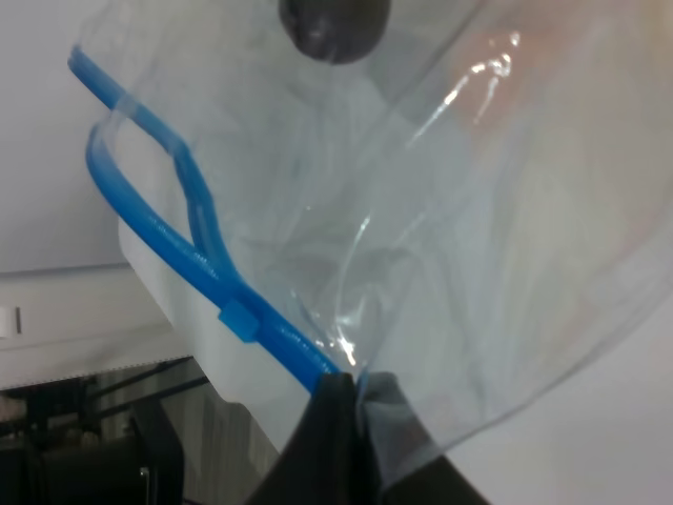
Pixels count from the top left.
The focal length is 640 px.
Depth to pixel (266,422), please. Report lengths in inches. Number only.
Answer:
20.3
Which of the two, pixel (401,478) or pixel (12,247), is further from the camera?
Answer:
pixel (12,247)
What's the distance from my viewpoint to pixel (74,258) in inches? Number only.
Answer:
40.1
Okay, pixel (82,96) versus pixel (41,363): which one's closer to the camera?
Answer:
pixel (82,96)
